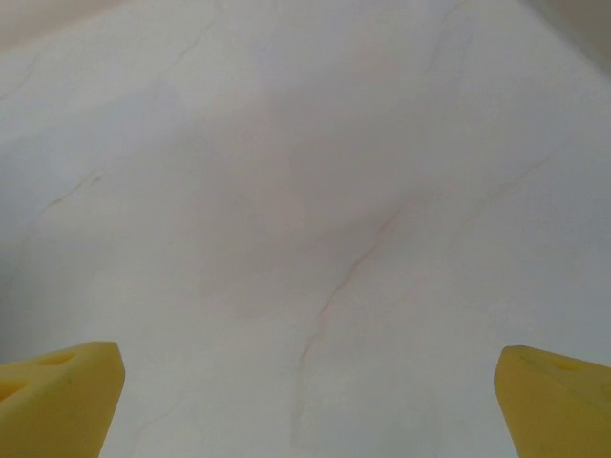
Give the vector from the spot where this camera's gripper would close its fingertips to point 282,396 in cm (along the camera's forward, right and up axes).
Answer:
(13.9, -1.5, -7.1)

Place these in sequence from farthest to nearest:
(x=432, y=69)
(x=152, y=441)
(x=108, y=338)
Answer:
(x=432, y=69)
(x=108, y=338)
(x=152, y=441)

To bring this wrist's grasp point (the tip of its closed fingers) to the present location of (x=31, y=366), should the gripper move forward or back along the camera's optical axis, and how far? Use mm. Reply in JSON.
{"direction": "back", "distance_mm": 17}

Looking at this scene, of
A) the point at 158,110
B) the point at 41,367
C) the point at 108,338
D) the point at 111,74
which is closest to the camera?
the point at 41,367

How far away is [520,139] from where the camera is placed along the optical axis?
0.897 ft

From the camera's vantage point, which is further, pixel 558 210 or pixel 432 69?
pixel 432 69

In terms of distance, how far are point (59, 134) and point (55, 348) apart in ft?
0.68

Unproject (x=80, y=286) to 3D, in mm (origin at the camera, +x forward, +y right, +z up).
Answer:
(290, -174, -45)

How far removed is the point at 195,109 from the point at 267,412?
0.26 m

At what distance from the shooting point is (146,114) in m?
0.35

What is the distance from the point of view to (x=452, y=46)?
12.53 inches

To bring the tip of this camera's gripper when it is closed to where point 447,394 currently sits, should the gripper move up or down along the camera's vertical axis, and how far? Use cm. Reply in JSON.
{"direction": "down", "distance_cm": 6.3}

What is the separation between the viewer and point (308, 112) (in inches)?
12.46

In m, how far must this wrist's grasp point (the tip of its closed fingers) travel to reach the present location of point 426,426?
0.16

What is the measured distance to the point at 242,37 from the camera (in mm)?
368

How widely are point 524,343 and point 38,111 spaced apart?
47.0 cm

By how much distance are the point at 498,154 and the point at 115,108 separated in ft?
1.12

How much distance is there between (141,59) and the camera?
38.1 cm

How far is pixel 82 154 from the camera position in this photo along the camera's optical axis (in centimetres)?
34.4

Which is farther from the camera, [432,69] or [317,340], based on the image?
[432,69]

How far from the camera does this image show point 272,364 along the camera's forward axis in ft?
0.79

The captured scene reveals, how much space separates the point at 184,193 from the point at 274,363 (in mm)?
154

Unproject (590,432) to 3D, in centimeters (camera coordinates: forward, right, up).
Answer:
(6.5, 5.0, -3.5)

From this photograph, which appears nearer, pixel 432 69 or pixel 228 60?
pixel 432 69

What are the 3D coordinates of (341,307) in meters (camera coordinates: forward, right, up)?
(0.248, 0.025, -0.052)

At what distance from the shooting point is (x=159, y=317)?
0.27 meters

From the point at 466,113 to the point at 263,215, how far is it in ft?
0.58
